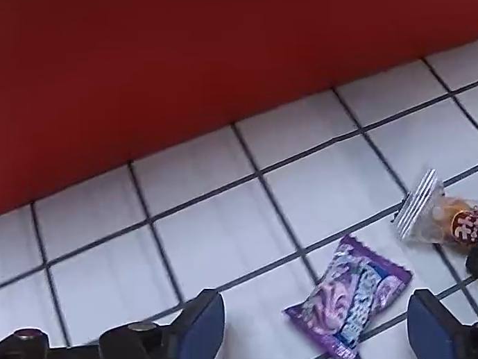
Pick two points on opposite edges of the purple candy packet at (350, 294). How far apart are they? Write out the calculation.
True span: about 4.0 cm
Endpoints: (314, 344), (379, 254)
Apparent span = sqrt((379 - 314)^2 + (344 - 254)^2) = 111 px
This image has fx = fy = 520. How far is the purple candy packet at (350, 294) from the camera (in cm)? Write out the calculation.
Depth = focal length * true span / apparent span = 520 * 4.0 / 111 = 18.7 cm
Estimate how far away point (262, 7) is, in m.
0.166
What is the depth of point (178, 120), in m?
0.201
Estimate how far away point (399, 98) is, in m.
0.229
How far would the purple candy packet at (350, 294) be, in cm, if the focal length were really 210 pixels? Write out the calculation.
Depth = focal length * true span / apparent span = 210 * 4.0 / 111 = 7.6 cm
